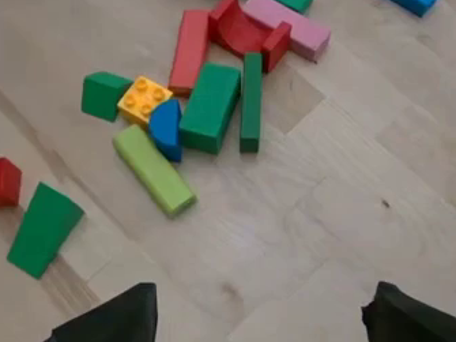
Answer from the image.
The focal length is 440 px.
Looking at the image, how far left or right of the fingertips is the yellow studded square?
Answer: Left 7.1 cm.
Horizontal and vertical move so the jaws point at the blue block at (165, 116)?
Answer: Left 5.5 cm, then up 1.5 cm.
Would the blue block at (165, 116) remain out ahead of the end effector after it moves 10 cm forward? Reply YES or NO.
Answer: YES.
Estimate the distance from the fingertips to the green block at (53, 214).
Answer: 25.2 cm.
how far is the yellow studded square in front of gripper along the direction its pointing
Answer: 25.7 cm.
